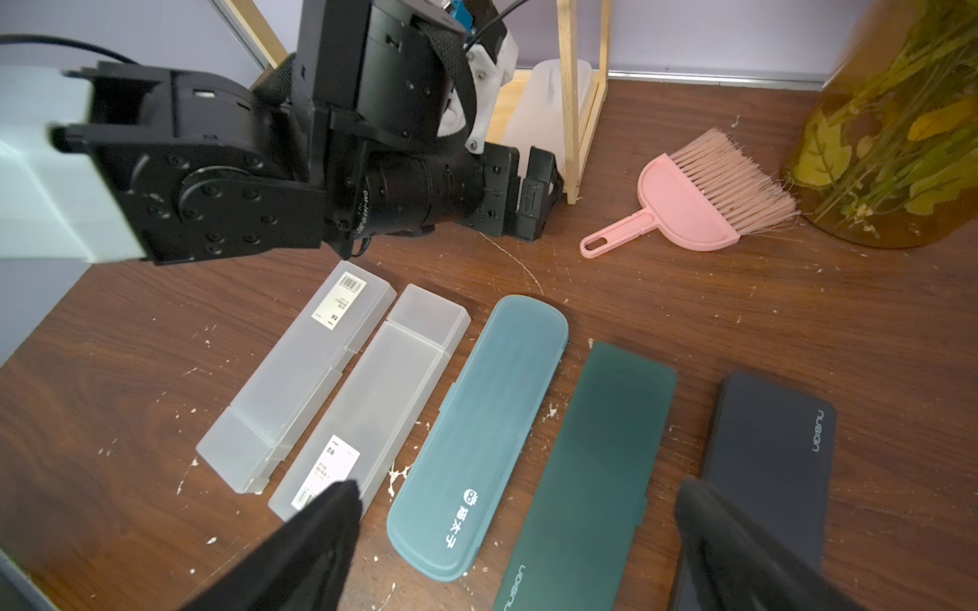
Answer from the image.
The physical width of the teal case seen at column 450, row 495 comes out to 3 inches.
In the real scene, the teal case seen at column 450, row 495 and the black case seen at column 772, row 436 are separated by 9 inches, point to point.
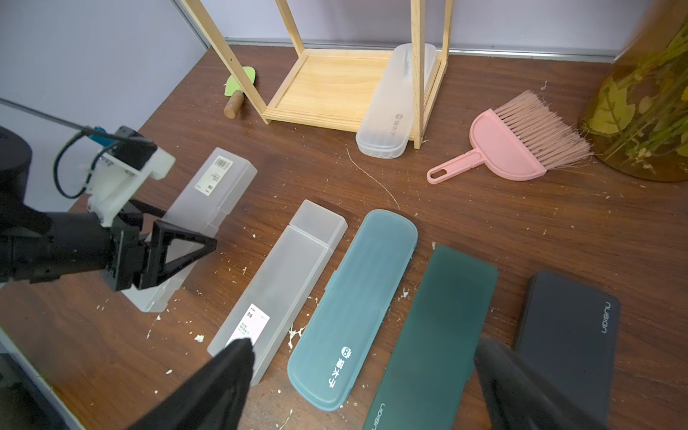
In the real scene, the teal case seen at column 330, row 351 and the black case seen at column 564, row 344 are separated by 9 inches, point to point.
